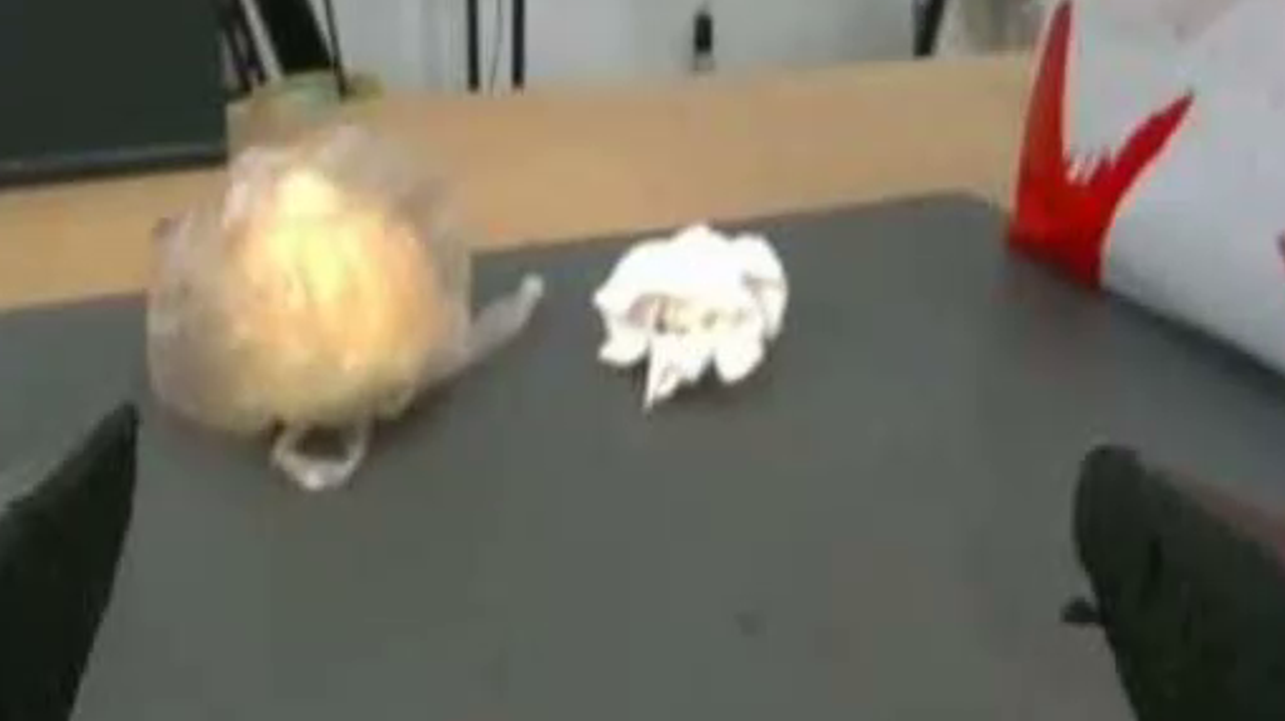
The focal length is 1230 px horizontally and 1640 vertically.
(1) Compute the real length of the white tissue near x=689, y=307. Report lengths in centimeters. Round it.
Solution: Estimated 6 cm.
(2) How far away does the white tissue near x=689, y=307 sit from the point where this was shot, in centimeters? Round it.
Solution: 40 cm from the camera.
